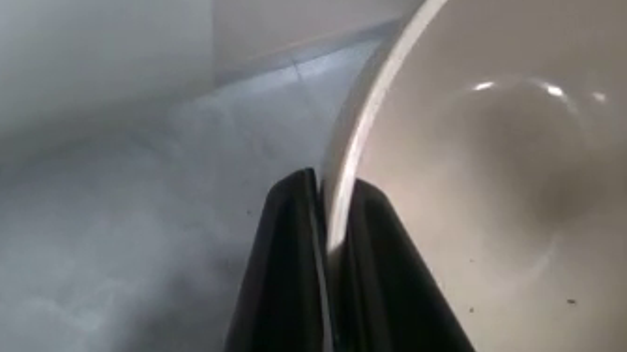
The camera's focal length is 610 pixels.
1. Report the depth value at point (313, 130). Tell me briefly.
The camera is 30.4 inches from point (313, 130).
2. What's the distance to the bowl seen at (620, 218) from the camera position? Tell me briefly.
I'd say 6.9 inches.
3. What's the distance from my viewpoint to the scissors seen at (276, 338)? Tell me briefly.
I can't tell, because I don't see any scissors.
